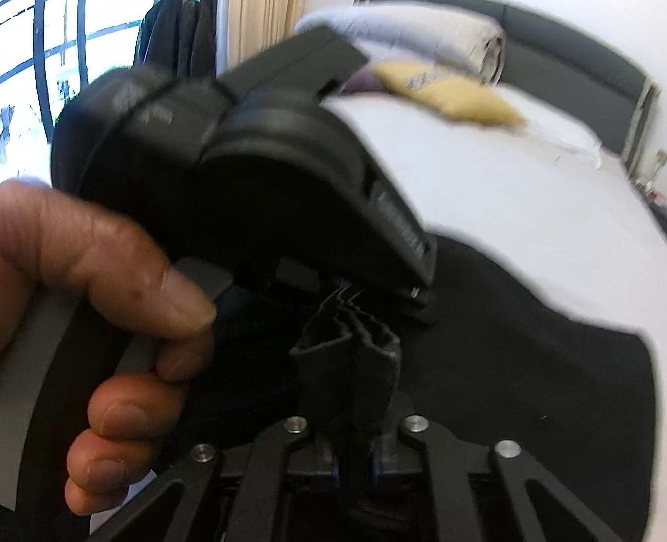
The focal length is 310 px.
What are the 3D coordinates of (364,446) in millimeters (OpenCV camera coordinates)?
(8, 51, 78)

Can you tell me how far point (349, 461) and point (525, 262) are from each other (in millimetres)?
325

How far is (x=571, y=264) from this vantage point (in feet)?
1.046

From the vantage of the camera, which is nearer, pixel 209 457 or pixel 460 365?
pixel 209 457

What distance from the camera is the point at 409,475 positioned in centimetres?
6.3

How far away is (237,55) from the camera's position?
156.4cm

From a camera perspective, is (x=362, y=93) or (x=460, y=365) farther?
(x=362, y=93)

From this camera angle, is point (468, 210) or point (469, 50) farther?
point (469, 50)

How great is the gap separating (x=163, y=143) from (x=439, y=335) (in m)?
0.178

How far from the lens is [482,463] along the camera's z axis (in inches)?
2.41

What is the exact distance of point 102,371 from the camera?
6.3 cm

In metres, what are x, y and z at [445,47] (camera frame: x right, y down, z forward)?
(0.449, -0.949, 0.967)

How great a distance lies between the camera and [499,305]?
0.651ft

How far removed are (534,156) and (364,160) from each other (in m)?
0.891

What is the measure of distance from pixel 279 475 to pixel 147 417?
0.039 meters

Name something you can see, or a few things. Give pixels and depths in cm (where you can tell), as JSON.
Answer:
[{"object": "yellow pillow", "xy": [454, 90], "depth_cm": 70.4}, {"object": "rolled duvet", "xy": [424, 36], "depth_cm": 98.2}, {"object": "dark headboard", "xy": [573, 65]}]

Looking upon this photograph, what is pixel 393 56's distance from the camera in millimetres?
1080

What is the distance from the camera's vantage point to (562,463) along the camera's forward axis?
113 millimetres
